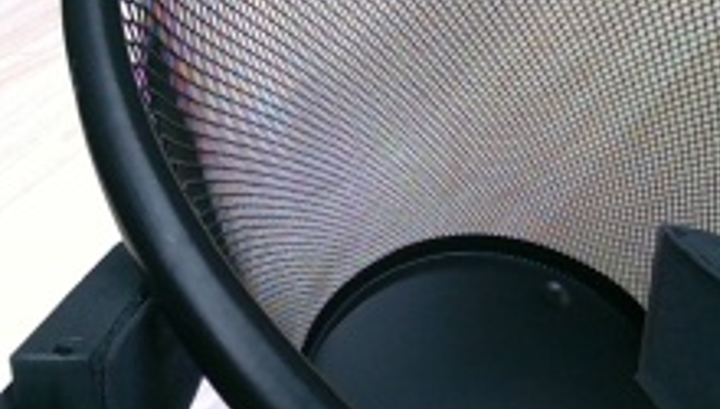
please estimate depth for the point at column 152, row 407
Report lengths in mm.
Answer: about 79 millimeters
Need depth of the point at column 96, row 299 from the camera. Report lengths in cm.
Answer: about 7.8 centimeters
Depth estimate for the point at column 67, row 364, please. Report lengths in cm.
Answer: about 6.8 centimeters
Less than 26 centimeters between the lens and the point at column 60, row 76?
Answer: no
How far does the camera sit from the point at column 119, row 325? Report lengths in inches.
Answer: about 2.9 inches
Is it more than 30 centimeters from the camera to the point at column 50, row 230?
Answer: yes
